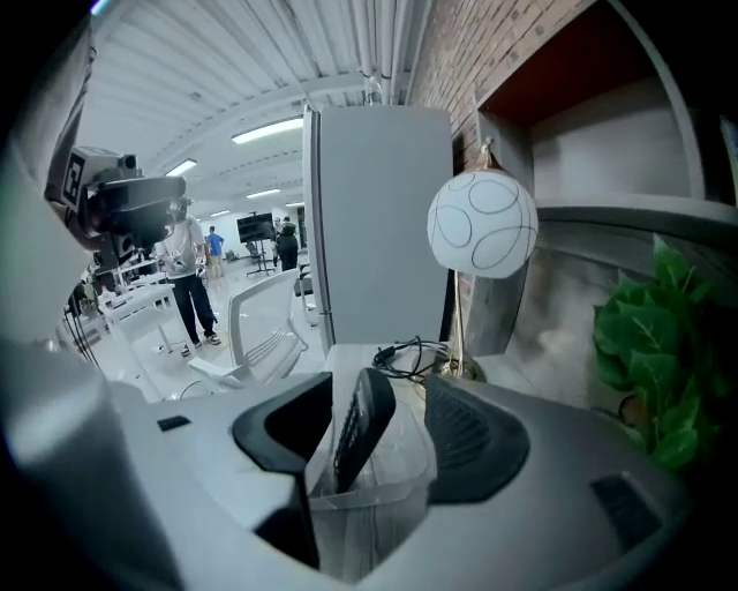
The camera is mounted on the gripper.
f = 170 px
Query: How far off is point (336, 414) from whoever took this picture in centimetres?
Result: 26.6 cm
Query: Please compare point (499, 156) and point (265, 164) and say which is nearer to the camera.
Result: point (499, 156)
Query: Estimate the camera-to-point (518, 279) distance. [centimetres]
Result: 32.1 cm
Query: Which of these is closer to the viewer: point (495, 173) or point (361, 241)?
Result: point (495, 173)
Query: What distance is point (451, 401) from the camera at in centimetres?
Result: 6.9 cm
